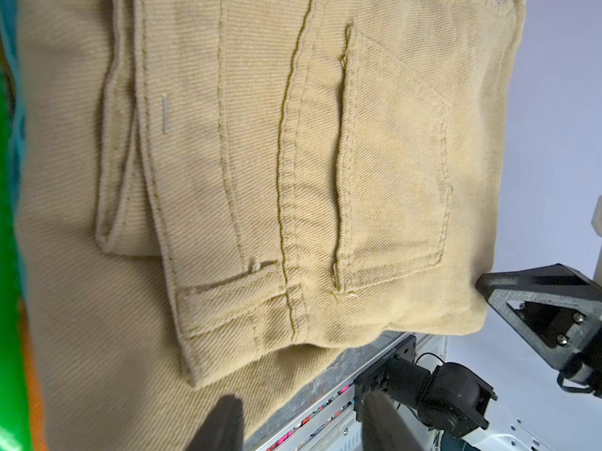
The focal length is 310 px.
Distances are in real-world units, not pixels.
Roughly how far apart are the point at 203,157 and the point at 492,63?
0.255 m

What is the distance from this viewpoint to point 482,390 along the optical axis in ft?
1.458

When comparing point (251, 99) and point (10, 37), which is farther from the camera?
point (251, 99)

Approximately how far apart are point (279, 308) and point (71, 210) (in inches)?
3.26

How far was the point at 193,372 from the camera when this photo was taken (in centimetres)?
10.3

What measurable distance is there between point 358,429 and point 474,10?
518mm

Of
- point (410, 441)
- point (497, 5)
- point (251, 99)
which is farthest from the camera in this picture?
point (497, 5)

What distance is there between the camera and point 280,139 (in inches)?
5.34

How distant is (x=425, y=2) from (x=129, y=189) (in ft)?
0.655

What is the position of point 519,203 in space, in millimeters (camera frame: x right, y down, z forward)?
(448, -41, 648)

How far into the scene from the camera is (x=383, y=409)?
8.3cm

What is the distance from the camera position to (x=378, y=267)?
0.611ft

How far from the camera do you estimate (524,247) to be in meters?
0.654

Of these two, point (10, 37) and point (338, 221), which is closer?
point (10, 37)

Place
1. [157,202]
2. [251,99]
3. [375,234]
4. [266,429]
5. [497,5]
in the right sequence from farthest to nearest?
[266,429], [497,5], [375,234], [251,99], [157,202]

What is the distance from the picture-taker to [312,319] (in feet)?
0.486

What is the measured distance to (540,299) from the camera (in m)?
0.234

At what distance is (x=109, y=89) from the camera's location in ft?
0.294

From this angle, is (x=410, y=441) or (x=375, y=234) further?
(x=375, y=234)

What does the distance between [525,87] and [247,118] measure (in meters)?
0.705

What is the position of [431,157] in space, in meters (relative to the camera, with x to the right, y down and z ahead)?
(0.092, -0.044, 0.222)

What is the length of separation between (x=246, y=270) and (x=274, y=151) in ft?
0.160

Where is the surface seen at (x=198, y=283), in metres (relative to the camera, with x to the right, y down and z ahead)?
(-0.036, 0.019, 0.109)
